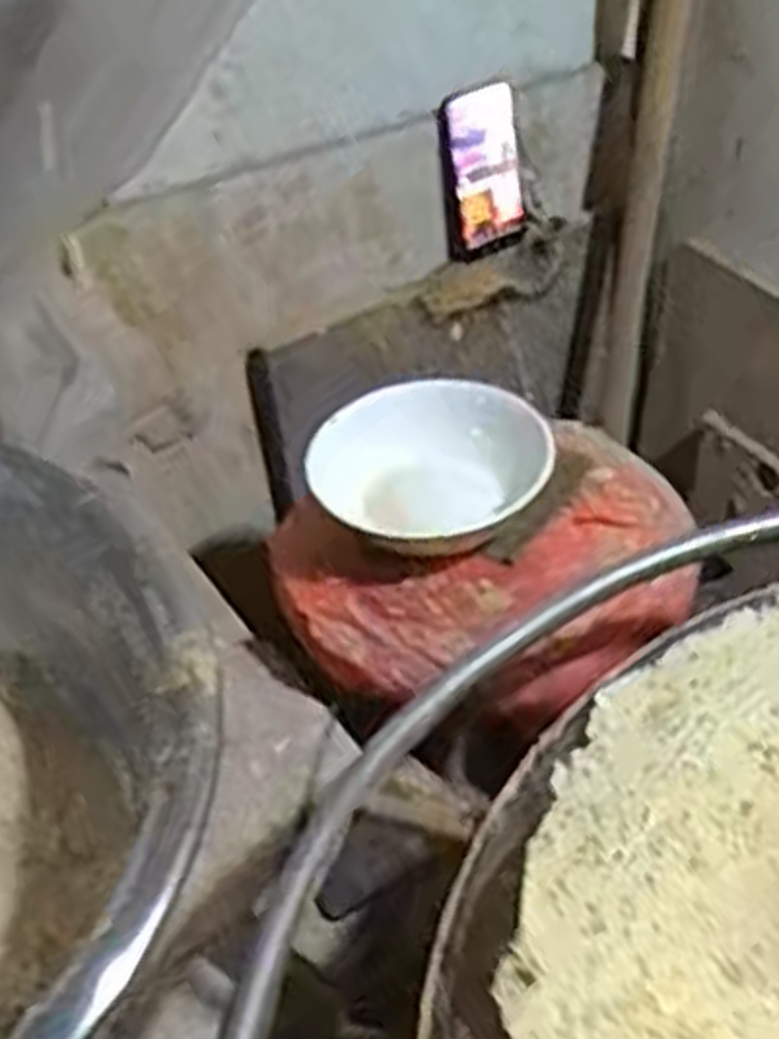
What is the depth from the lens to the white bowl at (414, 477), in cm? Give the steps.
Edge pixels: (303, 466), (555, 466)
Physical size across the view: about 19.6 cm
Size in pixels = 555 - 303 = 252 px
Focal length: about 1250 px
Depth = focal length * physical size / size in pixels = 1250 * 19.6 / 252 = 97.2 cm
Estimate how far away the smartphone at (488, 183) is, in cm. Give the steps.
Edge pixels: (474, 87), (490, 254)
Physical size across the view: about 16.2 cm
Size in pixels = sqrt((490 - 474)^2 + (254 - 87)^2) = 168 px
Depth = focal length * physical size / size in pixels = 1250 * 16.2 / 168 = 120.5 cm
